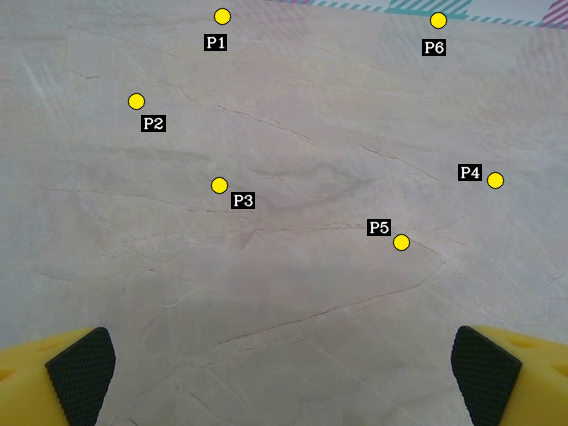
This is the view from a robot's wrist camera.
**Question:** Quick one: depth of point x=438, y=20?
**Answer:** 0.344 metres.

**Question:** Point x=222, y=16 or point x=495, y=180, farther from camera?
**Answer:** I'd go with point x=222, y=16.

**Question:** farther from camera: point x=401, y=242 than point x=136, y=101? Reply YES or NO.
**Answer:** NO.

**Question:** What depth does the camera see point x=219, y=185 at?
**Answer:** About 0.197 metres.

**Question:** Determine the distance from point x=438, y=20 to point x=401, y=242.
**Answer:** Around 0.280 metres, point to point.

